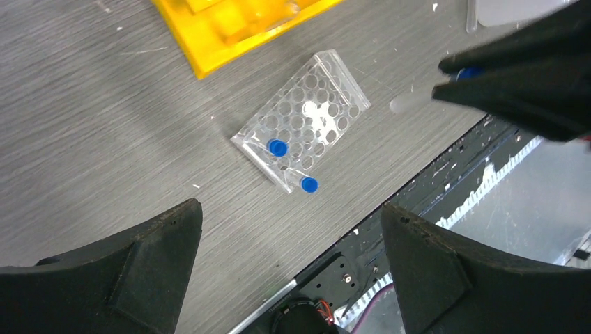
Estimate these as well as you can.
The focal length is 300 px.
Euclidean distance to the yellow holed rack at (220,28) from fingertips ... 191 millimeters.
